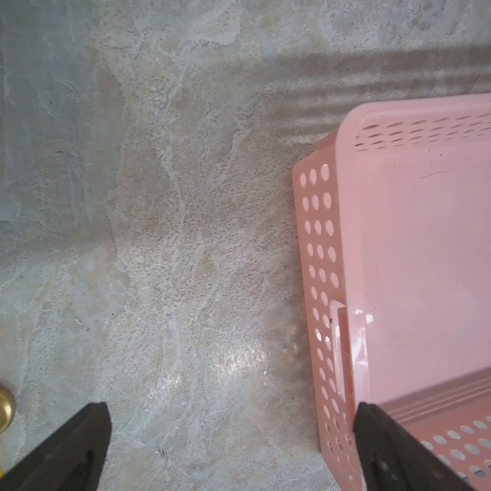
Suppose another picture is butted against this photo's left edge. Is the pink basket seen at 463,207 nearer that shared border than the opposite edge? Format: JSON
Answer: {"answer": "no"}
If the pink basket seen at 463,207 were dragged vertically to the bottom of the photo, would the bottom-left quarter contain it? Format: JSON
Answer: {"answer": "no"}
